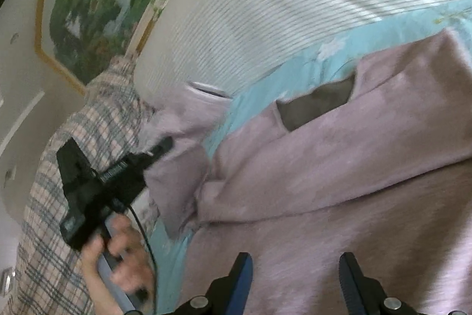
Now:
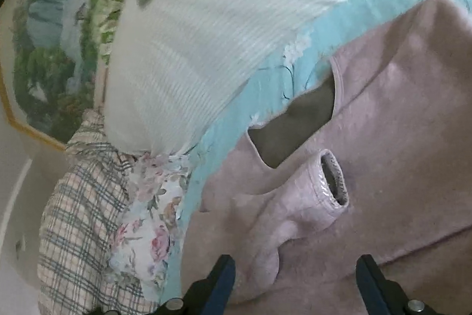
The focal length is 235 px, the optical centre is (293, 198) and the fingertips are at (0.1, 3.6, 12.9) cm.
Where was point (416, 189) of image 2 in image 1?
[398, 152]
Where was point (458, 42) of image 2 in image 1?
[450, 66]
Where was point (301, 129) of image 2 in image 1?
[322, 106]
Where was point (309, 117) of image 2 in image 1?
[330, 99]
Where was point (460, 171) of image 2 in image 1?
[432, 141]
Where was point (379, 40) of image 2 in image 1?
[398, 55]
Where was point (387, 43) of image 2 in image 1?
[402, 58]
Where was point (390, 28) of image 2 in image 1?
[408, 48]
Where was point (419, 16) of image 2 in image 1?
[430, 44]
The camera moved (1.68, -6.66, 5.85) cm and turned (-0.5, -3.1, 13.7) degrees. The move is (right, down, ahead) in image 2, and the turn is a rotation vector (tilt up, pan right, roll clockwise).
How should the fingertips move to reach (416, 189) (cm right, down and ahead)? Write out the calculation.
Same point in image 1: (398, 152)
Lens distortion: too large to triangulate
Depth by eye ≈ 14.0 cm
Right of the camera ≈ 8.1 cm
Down from the camera ≈ -0.6 cm
From the fingertips = (right, down, depth) − fingertips = (8.1, -0.6, 14.0) − (0.1, 3.6, 12.9) = (8.0, -4.2, 1.1) cm
Between the fingers? no
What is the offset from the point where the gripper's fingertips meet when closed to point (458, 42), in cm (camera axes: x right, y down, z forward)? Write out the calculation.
Same point in image 1: (450, 66)
Lens distortion: too large to triangulate
Depth by eye ≈ 12.2 cm
Right of the camera ≈ 13.3 cm
Down from the camera ≈ -12.5 cm
From the fingertips = (right, down, depth) − fingertips = (13.3, -12.5, 12.2) − (0.1, 3.6, 12.9) = (13.2, -16.1, -0.7) cm
Between the fingers? no
